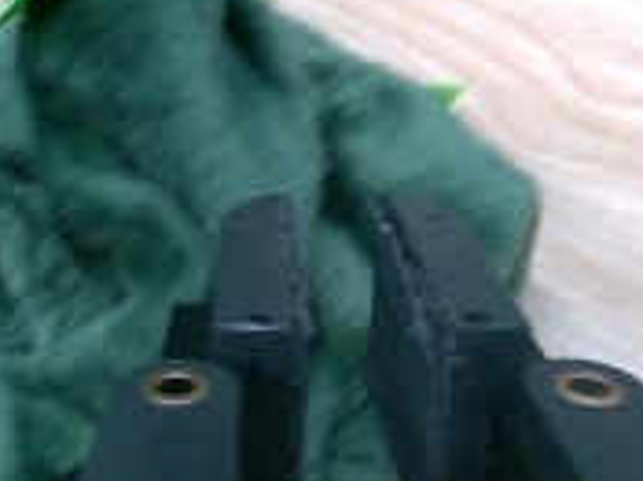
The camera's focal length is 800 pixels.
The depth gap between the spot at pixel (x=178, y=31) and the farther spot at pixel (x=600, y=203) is 69 mm.
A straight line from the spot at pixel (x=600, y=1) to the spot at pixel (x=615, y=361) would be 118 mm long.
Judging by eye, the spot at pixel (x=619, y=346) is 179 mm from the camera.
